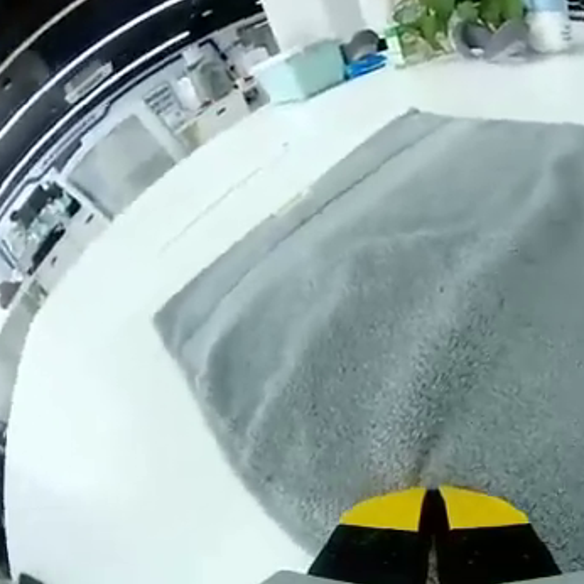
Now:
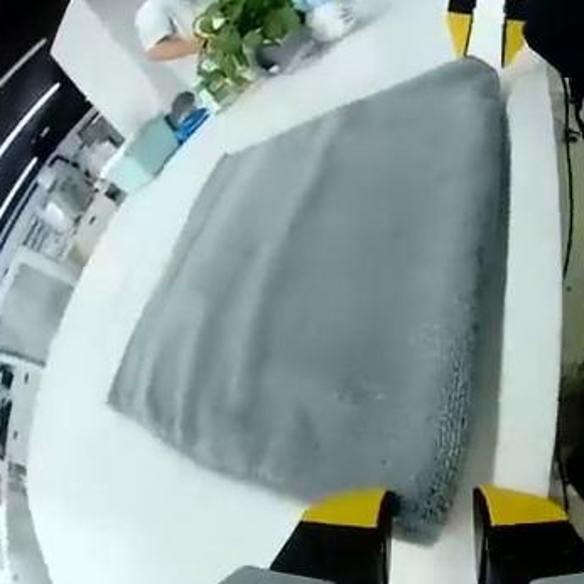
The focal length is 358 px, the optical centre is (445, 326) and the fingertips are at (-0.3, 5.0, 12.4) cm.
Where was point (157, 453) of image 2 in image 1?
[190, 420]
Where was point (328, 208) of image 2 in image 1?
[548, 244]
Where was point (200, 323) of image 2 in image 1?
[328, 305]
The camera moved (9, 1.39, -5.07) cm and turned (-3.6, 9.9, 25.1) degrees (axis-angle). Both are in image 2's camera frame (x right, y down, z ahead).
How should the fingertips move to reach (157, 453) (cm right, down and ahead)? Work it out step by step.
Same point in image 1: (190, 420)
Lens distortion: significant, but it mostly cancels in the depth
Corrected for the turn = (190, 420) rotated by (3.6, -9.9, -25.1) degrees = (165, 532)
Disparity in y = 532 - 453 = 79 px
Pixels from centre = 532 - 326 = 206 px
Depth = (focal length * move down - pixels from centre * move ahead) / disparity = (358 * 1.39 - 206 * (-5.07)) / 79 = (497.62 - (-1044.42)) / 79 = 1542.04 / 79 = 19.5 cm
Right of the camera: about -22.1 cm
Down from the camera: about 9.7 cm
Offset = (right, down, depth) - fingertips = (-22.1, 9.7, 19.5) - (-0.3, 5.0, 12.4) = (-21.8, 4.7, 7.1) cm
Between the fingers? no
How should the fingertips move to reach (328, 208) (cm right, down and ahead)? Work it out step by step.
Same point in image 1: (548, 244)
Lens distortion: too large to triangulate
Depth by eye: about 22.9 cm
Right of the camera: about -8.1 cm
Down from the camera: about -8.2 cm
Offset = (right, down, depth) - fingertips = (-8.1, -8.2, 22.9) - (-0.3, 5.0, 12.4) = (-7.8, -13.2, 10.5) cm
Between the fingers? no
